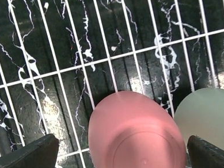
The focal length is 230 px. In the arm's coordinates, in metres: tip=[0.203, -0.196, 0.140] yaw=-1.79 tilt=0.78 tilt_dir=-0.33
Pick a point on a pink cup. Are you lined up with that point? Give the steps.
Pink cup: at (136, 146)
Spot straight below the gripper: (124, 140)
Error right in the image ~ 0.006 m
Error up in the image ~ 0.002 m
Image right, in the arm's axes = (cos(yaw), sin(yaw)) = (cos(-1.79), sin(-1.79)) = (-0.217, -0.976)
Image up, in the arm's axes = (-sin(yaw), cos(yaw)) = (0.976, -0.217)
Move = error right * image right + error up * image up = 0.006 * (-0.217, -0.976) + 0.002 * (0.976, -0.217) = (0.001, -0.006) m
Target = tip + move = (0.203, -0.196) + (0.001, -0.006) = (0.204, -0.202) m
Distance to move = sqrt(0.001**2 + (-0.006)**2) = 0.006 m
Lined up (within 0.02 m)? 0.006 < 0.02, so yes
